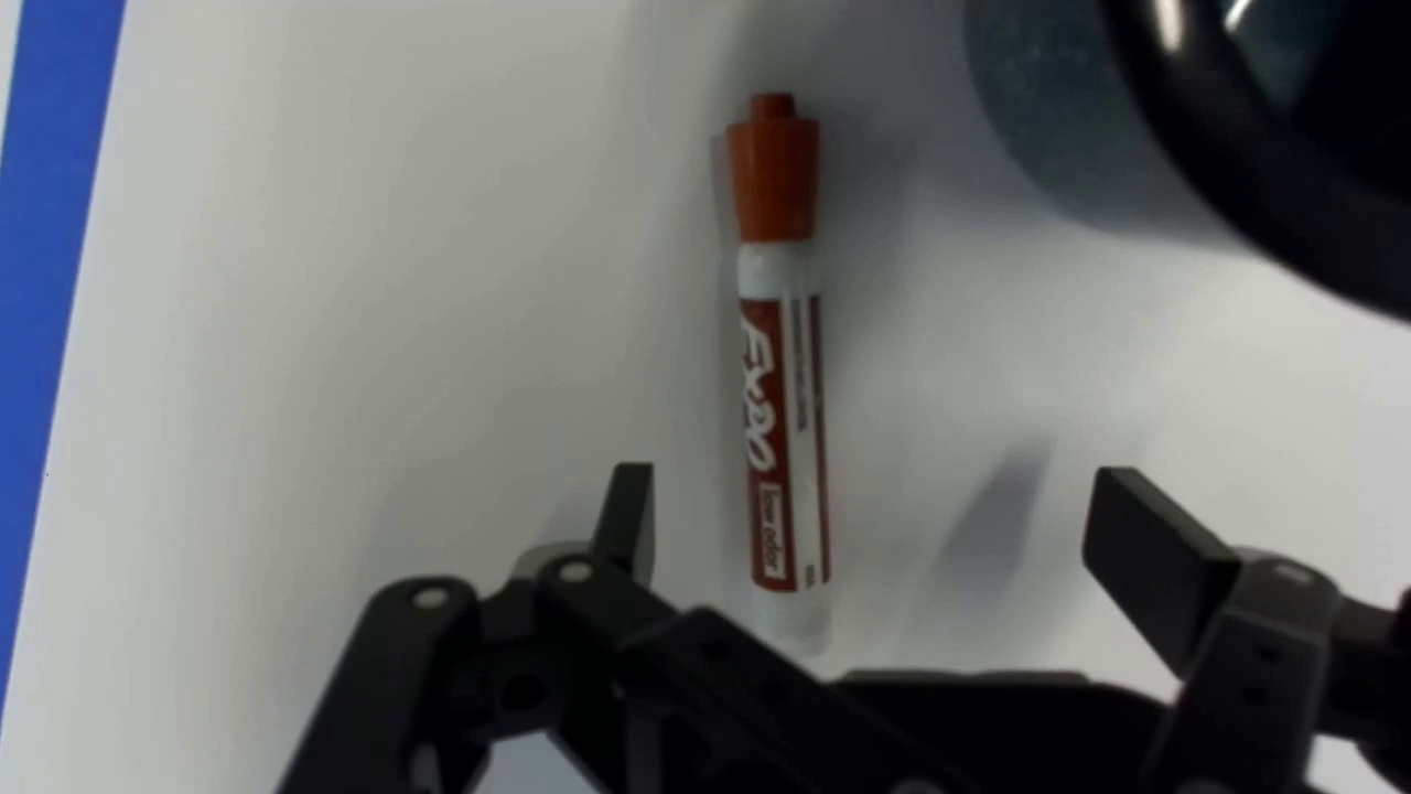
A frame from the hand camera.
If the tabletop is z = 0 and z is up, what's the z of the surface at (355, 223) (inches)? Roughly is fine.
0
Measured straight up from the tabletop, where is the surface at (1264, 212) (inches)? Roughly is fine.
3
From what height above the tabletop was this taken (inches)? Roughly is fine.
7
